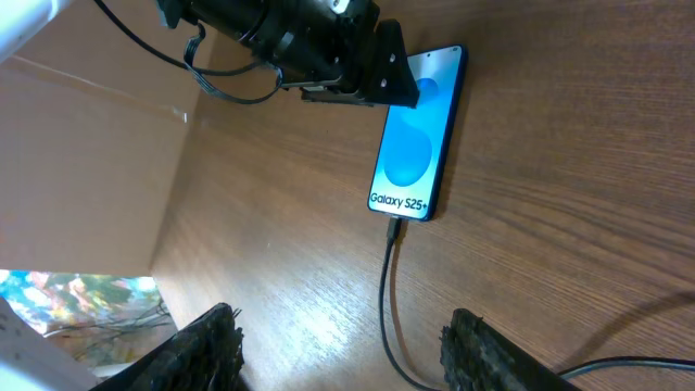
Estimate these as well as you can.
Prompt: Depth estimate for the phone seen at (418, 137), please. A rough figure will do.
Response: 321 mm

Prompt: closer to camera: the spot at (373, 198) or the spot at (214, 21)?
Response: The spot at (214, 21)

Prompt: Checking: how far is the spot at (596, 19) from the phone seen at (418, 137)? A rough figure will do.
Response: 150 mm

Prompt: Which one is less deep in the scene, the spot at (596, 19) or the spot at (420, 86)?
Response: The spot at (596, 19)

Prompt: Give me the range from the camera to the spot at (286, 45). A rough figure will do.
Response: 239 mm

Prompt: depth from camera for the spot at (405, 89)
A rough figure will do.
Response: 303 mm

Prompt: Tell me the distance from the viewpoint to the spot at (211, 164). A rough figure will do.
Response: 683 mm

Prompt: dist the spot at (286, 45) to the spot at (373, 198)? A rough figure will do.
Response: 167 mm

